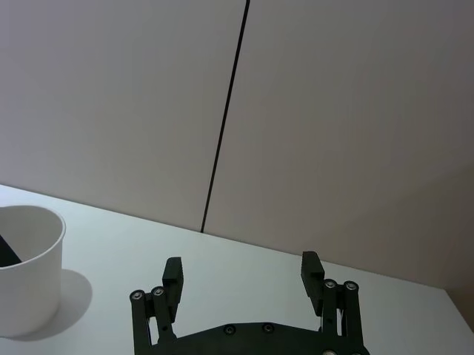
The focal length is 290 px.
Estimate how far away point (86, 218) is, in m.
0.452
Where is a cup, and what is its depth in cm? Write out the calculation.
Pixel: (33, 229)
Endpoints: (32, 205), (32, 331)
Span in pixels = 331 − 205 = 126 px
Actual span ≈ 12.8 cm
Depth = focal length × actual span / span in pixels = 290 × 12.8 / 126 = 29.5 cm
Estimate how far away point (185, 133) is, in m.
0.411
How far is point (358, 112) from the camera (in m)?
0.366
